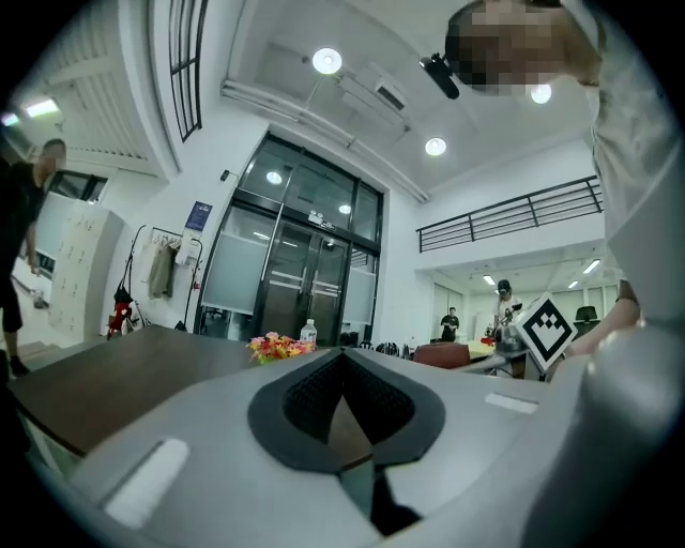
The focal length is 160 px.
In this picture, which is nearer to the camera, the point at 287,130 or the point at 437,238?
the point at 287,130

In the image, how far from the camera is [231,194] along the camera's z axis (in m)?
2.264

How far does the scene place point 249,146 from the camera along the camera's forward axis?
7.581 feet

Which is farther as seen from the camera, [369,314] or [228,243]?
[369,314]

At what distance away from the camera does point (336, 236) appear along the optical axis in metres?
3.366

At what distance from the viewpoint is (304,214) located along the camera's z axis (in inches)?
118.33

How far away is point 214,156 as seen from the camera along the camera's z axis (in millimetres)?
1958

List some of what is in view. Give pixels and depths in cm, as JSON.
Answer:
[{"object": "flowers", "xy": [278, 346], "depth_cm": 32.3}]

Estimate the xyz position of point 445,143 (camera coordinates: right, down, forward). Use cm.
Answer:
(240.6, -290.0, 280.0)

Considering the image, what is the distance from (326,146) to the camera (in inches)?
127.05

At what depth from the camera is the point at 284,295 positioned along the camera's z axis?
2.720 meters

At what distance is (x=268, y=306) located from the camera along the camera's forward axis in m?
2.547

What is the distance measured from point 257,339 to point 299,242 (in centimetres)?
282.1

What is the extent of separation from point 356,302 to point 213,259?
2.867 m

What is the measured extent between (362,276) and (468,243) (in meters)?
2.644

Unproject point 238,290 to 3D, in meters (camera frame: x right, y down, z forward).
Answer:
(-1.675, 0.352, 2.343)

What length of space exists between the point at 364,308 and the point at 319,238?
185.5 cm
